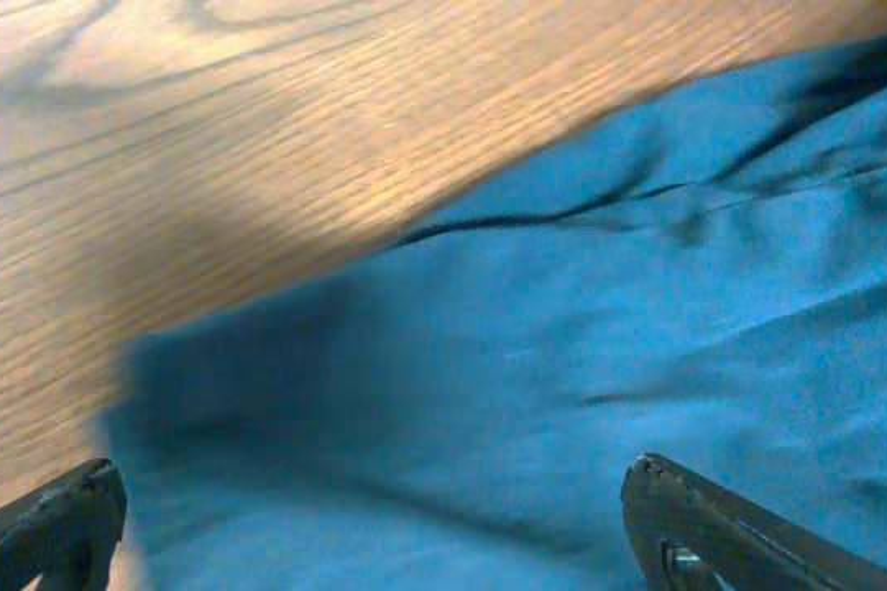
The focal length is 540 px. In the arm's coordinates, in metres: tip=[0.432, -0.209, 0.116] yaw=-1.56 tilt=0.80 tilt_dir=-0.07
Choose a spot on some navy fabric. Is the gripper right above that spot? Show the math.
Navy fabric: pixel (380, 434)
Going straight down, the gripper lands at: (347, 484)
Gap right in the picture ≈ 0.013 m
Gap up in the picture ≈ 0.019 m
Picture right, in the arm's axes = (cos(yaw), sin(yaw)) = (cos(-1.56), sin(-1.56)) = (0.011, -1.000)
Picture up, in the arm's axes = (-sin(yaw), cos(yaw)) = (1.000, 0.011)
Move = gap right · picture right + gap up · picture up = 0.013 · (0.011, -1.000) + 0.019 · (1.000, 0.011) = (0.019, -0.013) m
Target = tip + move = (0.432, -0.209) + (0.019, -0.013) = (0.451, -0.222) m
Length of the move = √(0.019² + (-0.013)²) = 0.023 m
Lined up (within 0.02 m)? 0.023 ≥ 0.02, so no
